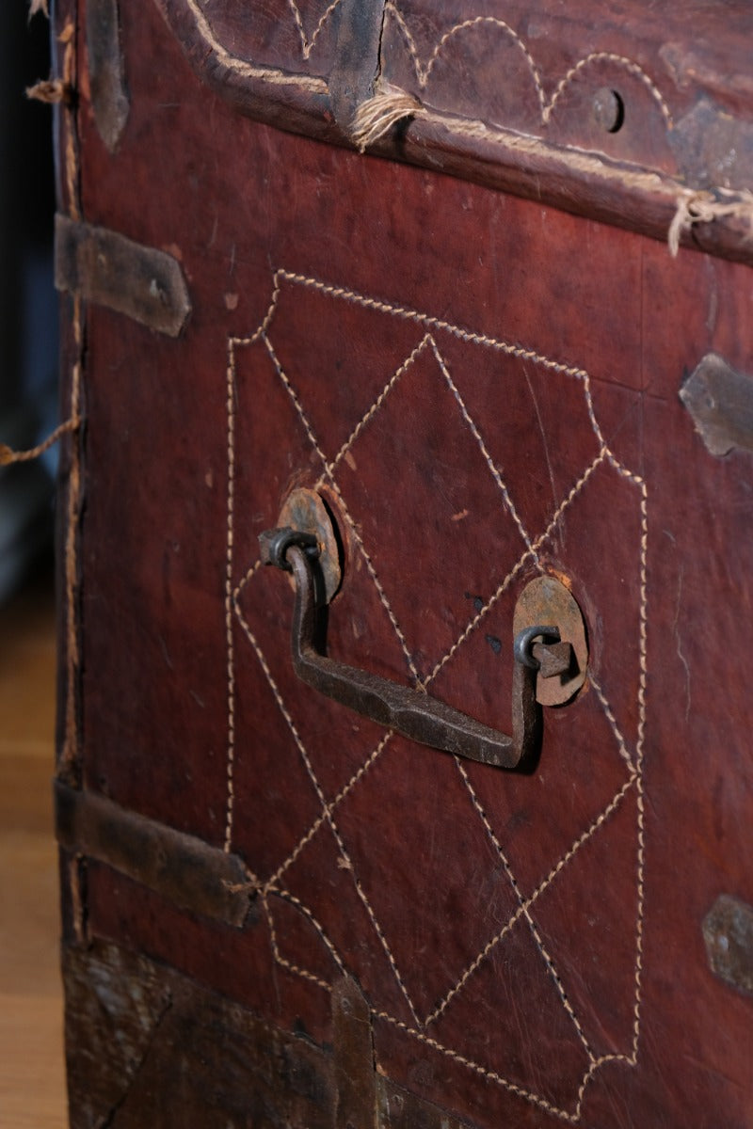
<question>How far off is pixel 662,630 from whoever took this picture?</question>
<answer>About 110.6 cm</answer>
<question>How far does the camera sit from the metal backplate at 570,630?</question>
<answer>About 113.8 cm</answer>
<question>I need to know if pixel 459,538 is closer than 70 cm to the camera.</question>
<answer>No</answer>
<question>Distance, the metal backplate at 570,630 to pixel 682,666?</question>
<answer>About 5.3 cm</answer>
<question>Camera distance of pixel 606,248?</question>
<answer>About 108.5 cm</answer>
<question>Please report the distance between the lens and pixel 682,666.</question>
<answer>About 110.2 cm</answer>
